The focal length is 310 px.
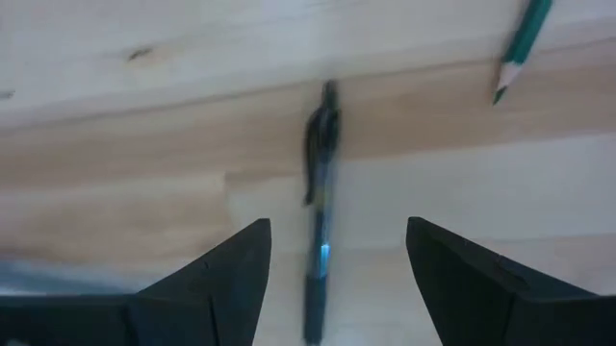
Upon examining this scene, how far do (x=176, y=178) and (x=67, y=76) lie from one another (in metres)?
0.070

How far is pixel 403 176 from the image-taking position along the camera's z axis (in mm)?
138

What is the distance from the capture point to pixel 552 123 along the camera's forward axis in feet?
0.409

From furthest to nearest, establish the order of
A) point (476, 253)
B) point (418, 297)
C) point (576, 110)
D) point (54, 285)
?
point (54, 285)
point (418, 297)
point (576, 110)
point (476, 253)

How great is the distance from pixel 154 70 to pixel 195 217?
0.237 ft

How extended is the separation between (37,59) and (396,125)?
0.170m

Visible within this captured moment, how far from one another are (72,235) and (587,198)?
254 millimetres

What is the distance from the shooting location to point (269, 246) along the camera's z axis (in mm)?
100

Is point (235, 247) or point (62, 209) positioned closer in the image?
point (235, 247)

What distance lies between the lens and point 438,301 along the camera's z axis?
8.5 cm

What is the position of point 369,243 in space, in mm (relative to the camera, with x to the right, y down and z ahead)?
(29, 33, 149)

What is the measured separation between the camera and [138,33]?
0.137 m

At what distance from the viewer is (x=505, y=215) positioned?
13.7cm

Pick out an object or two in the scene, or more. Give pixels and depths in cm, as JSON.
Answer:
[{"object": "black pen", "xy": [320, 208], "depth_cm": 14.6}, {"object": "green pencil", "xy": [521, 47], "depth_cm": 11.7}]

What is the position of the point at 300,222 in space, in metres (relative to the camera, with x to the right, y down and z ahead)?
(-0.004, 0.023, 0.151)

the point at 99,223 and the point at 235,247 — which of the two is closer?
the point at 235,247

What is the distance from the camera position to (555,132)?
12.5cm

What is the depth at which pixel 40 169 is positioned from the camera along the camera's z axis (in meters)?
0.163
